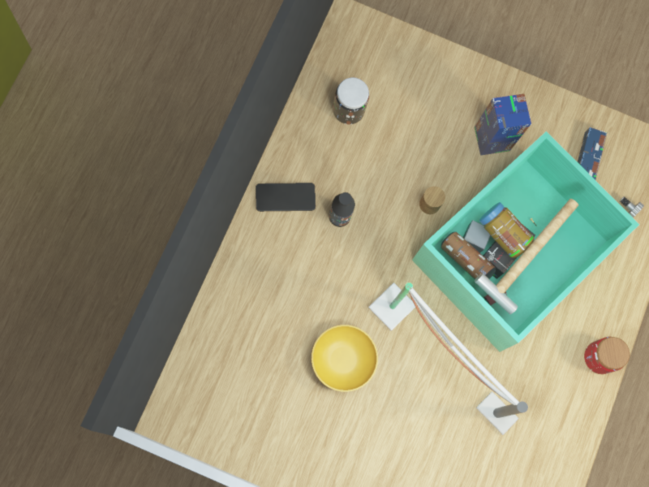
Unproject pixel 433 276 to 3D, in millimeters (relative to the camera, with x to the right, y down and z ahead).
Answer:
(257, 77, 2272)

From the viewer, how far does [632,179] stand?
7.891 feet

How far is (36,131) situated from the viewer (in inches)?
118.94

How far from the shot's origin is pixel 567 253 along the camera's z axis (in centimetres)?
234.7

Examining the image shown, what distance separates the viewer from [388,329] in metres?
2.276

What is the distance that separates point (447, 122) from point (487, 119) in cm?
14.3

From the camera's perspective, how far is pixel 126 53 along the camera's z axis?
310.1 centimetres

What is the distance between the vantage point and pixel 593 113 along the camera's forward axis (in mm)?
2439

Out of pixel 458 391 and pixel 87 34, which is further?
pixel 87 34

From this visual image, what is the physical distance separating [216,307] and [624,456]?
55.78 inches

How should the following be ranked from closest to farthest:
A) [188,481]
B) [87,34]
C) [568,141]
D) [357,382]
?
[357,382]
[568,141]
[188,481]
[87,34]

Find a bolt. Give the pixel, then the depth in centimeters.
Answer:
[631, 206], 235.4 centimeters

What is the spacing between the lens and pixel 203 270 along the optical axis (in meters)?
2.187

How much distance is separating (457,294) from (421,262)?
0.116 m

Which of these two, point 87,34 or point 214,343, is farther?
point 87,34

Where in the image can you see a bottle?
(341,209)

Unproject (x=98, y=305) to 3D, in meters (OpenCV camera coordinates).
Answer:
(-0.681, 0.187, 2.911)

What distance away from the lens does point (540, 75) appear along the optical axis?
10.436 ft

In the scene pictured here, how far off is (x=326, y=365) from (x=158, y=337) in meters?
0.454
